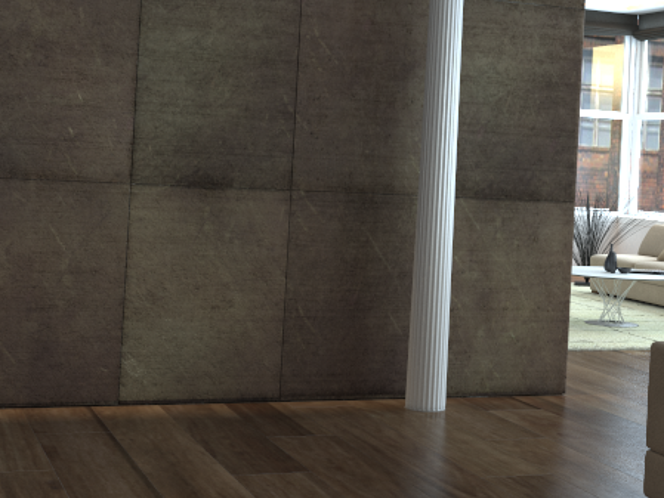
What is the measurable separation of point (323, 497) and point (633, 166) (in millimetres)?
10999

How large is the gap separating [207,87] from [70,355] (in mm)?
1347

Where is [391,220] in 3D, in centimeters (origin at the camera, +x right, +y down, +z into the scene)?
(29, -14, 642)

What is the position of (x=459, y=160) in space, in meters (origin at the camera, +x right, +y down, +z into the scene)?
(0.63, -0.44, 6.51)

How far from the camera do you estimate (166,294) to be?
6.10 meters

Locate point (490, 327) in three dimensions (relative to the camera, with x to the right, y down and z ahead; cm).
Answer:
(80, 39, 664)

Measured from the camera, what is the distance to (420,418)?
19.8ft

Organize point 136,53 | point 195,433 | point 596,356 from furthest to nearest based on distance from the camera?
point 596,356 → point 136,53 → point 195,433

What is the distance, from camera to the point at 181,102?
6.04 meters

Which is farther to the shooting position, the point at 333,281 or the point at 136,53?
the point at 333,281

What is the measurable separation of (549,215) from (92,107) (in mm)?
2367

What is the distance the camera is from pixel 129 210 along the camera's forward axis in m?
6.01

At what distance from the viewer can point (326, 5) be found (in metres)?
6.22

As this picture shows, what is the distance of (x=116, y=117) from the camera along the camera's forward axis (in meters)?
5.95

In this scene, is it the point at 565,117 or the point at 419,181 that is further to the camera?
the point at 565,117

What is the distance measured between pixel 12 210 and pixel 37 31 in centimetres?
79

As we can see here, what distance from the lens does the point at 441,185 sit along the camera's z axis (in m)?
6.16

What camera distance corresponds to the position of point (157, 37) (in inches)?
235

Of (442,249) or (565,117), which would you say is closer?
(442,249)

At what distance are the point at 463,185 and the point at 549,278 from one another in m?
0.69

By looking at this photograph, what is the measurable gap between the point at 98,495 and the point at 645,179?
1113 cm

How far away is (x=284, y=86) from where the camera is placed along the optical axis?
6.19 m

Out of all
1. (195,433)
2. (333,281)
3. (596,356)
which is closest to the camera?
(195,433)
